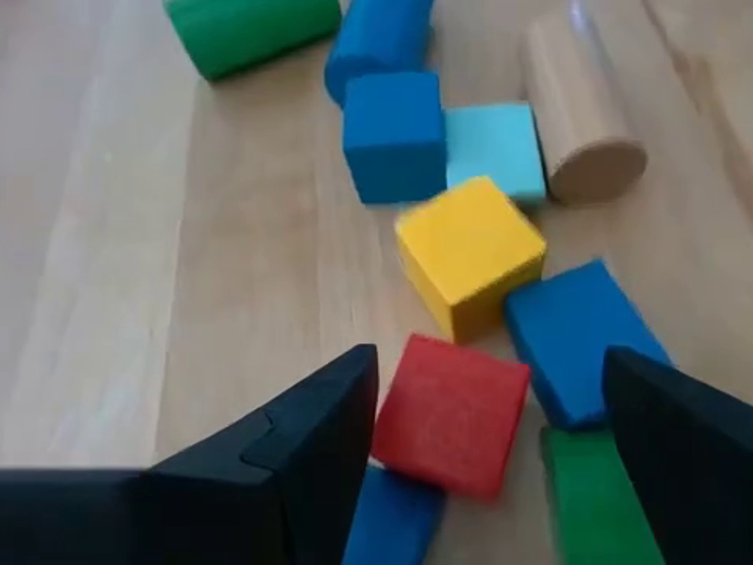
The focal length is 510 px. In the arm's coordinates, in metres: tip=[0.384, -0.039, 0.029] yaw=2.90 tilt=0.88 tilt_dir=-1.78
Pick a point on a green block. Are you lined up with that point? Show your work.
Green block: at (600, 520)
Where the gripper would land, going straight down: (491, 383)
Error right in the picture ~ 0.022 m
Error up in the picture ~ -0.027 m
Picture right, in the arm's axes = (cos(yaw), sin(yaw)) = (cos(2.90), sin(2.90)) = (-0.971, 0.239)
Picture up, in the arm's axes = (-sin(yaw), cos(yaw)) = (-0.239, -0.971)
Move = error right * picture right + error up * picture up = 0.022 * (-0.971, 0.239) + (-0.027) * (-0.239, -0.971) = (-0.015, 0.031) m
Target = tip + move = (0.384, -0.039) + (-0.015, 0.031) = (0.369, -0.008) m
Distance to move = sqrt((-0.015)**2 + 0.031**2) = 0.034 m
Lined up (within 0.02 m)? 0.034 >= 0.02, so no
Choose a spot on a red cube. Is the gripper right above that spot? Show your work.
Red cube: at (449, 416)
Where the gripper would land, going straight down: (491, 383)
Error right in the picture ~ -0.010 m
Error up in the picture ~ -0.007 m
Picture right, in the arm's axes = (cos(yaw), sin(yaw)) = (cos(2.90), sin(2.90)) = (-0.971, 0.239)
Picture up, in the arm's axes = (-sin(yaw), cos(yaw)) = (-0.239, -0.971)
Move = error right * picture right + error up * picture up = -0.010 * (-0.971, 0.239) + (-0.007) * (-0.239, -0.971) = (0.011, 0.004) m
Target = tip + move = (0.384, -0.039) + (0.011, 0.004) = (0.395, -0.035) m
Distance to move = sqrt(0.011**2 + 0.004**2) = 0.012 m
Lined up (within 0.02 m)? 0.012 < 0.02, so yes
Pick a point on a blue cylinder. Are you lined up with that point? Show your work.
Blue cylinder: at (380, 46)
Where the gripper would land, going straight down: (491, 383)
Error right in the picture ~ -0.032 m
Error up in the picture ~ 0.116 m
Picture right, in the arm's axes = (cos(yaw), sin(yaw)) = (cos(2.90), sin(2.90)) = (-0.971, 0.239)
Picture up, in the arm's axes = (-sin(yaw), cos(yaw)) = (-0.239, -0.971)
Move = error right * picture right + error up * picture up = -0.032 * (-0.971, 0.239) + 0.116 * (-0.239, -0.971) = (0.003, -0.120) m
Target = tip + move = (0.384, -0.039) + (0.003, -0.120) = (0.387, -0.159) m
Distance to move = sqrt(0.003**2 + (-0.120)**2) = 0.120 m
Lined up (within 0.02 m)? 0.120 >= 0.02, so no
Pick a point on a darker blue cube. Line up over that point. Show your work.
Darker blue cube: at (394, 115)
Where the gripper would land, going straight down: (491, 383)
Error right in the picture ~ -0.025 m
Error up in the picture ~ 0.082 m
Picture right, in the arm's axes = (cos(yaw), sin(yaw)) = (cos(2.90), sin(2.90)) = (-0.971, 0.239)
Picture up, in the arm's axes = (-sin(yaw), cos(yaw)) = (-0.239, -0.971)
Move = error right * picture right + error up * picture up = -0.025 * (-0.971, 0.239) + 0.082 * (-0.239, -0.971) = (0.005, -0.086) m
Target = tip + move = (0.384, -0.039) + (0.005, -0.086) = (0.389, -0.125) m
Distance to move = sqrt(0.005**2 + (-0.086)**2) = 0.086 m
Lined up before the move (within 0.02 m)? 0.086 >= 0.02, so no
